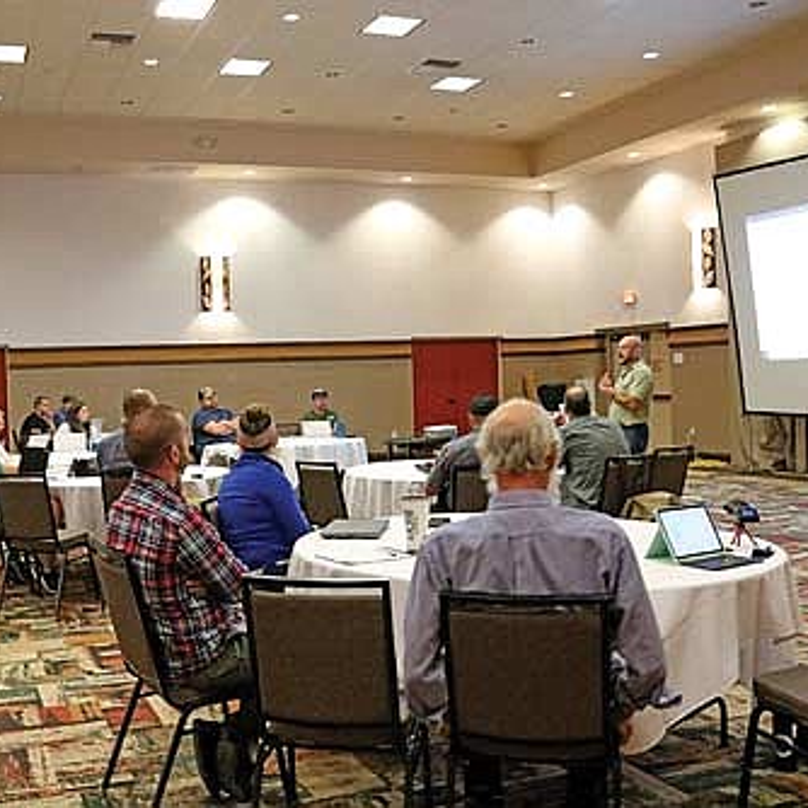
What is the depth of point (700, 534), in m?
3.662
